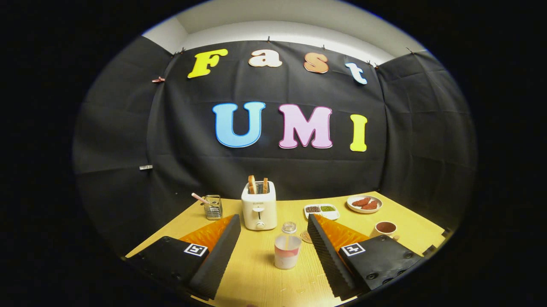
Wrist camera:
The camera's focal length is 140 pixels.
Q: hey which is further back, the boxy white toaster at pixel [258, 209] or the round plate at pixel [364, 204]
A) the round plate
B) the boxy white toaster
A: A) the round plate
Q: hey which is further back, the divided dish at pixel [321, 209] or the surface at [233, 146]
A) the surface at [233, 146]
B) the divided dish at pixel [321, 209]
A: A) the surface at [233, 146]
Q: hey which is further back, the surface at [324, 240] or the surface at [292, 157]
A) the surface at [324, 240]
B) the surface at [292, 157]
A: B) the surface at [292, 157]
